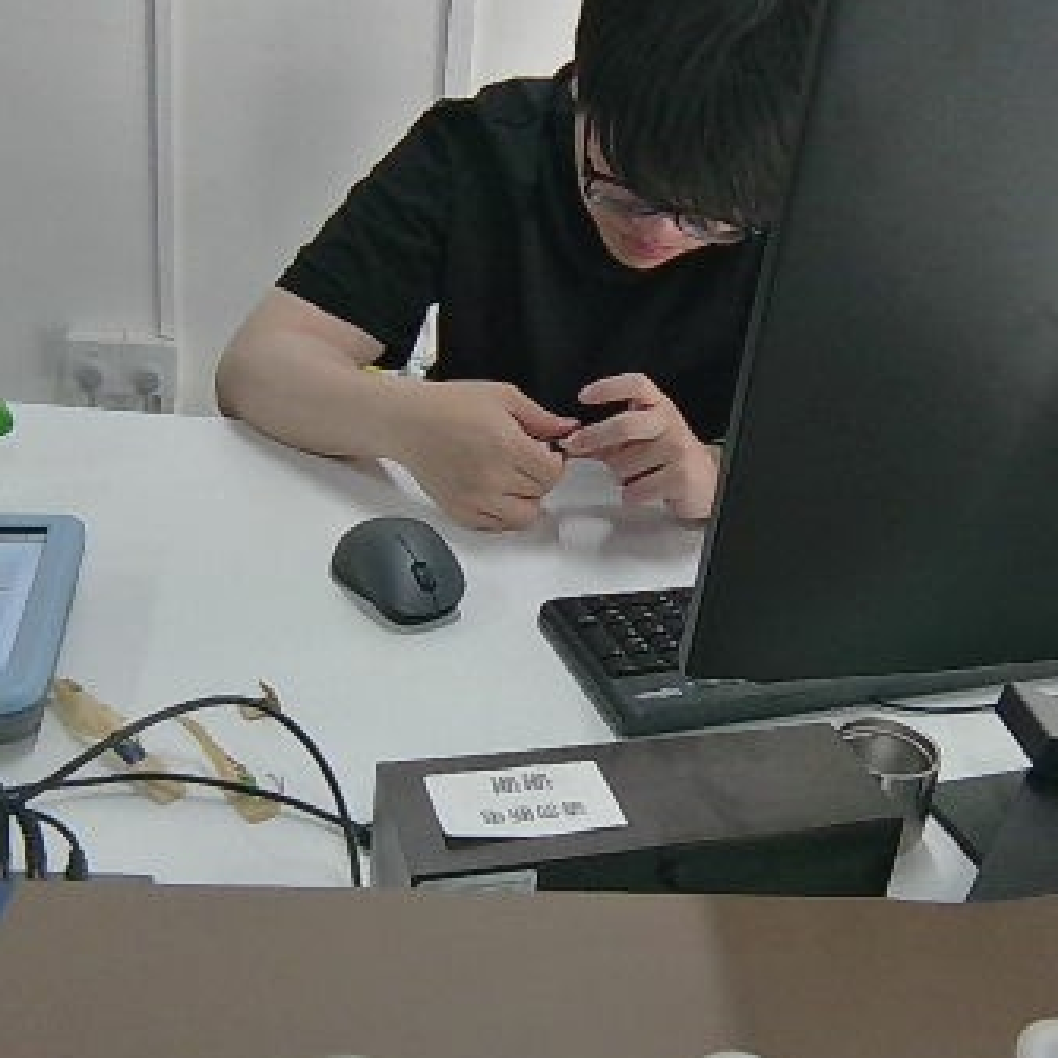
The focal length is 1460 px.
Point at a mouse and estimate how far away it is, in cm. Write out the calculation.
Position in the image: (390, 563)
Endpoints: (369, 609), (435, 528)
Size in pixels = sqrt((435 - 369)^2 + (609 - 528)^2) = 104 px
Real size: about 6.8 cm
Distance = focal length * real size / size in pixels = 1460 * 6.8 / 104 = 95.5 cm
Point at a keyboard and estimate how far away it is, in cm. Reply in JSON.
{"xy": [614, 642], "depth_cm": 87.4}
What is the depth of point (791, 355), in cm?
54.6
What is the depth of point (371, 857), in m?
0.660
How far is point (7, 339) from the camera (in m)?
2.310
